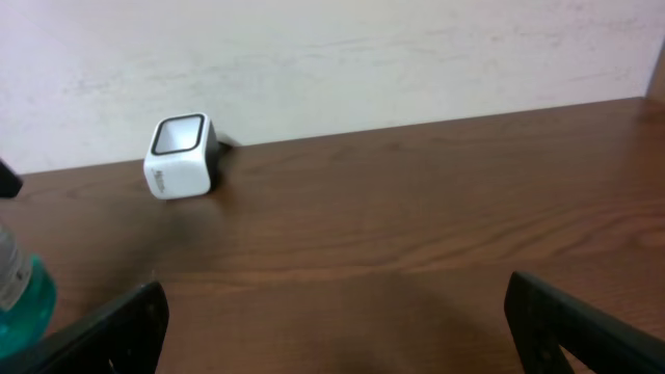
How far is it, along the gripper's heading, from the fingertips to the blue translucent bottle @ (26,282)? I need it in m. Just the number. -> 0.101
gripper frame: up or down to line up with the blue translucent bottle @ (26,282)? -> down
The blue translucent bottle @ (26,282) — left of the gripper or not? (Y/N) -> Y
